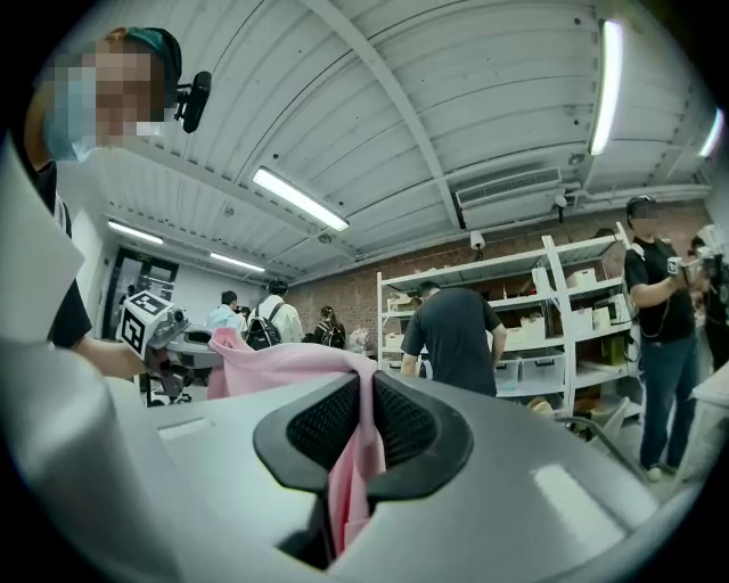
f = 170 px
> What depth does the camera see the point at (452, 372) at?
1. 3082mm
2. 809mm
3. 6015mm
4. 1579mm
2
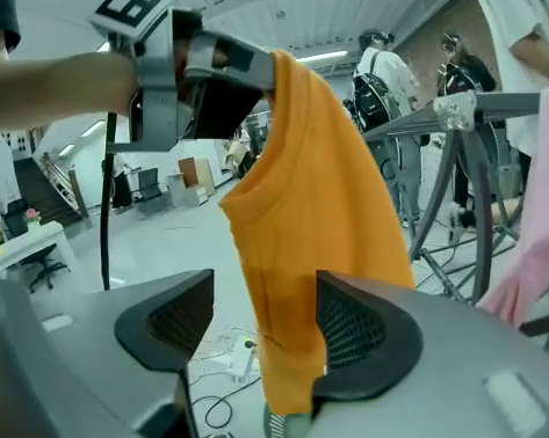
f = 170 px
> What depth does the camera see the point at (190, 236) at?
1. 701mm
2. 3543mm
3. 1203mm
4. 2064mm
4
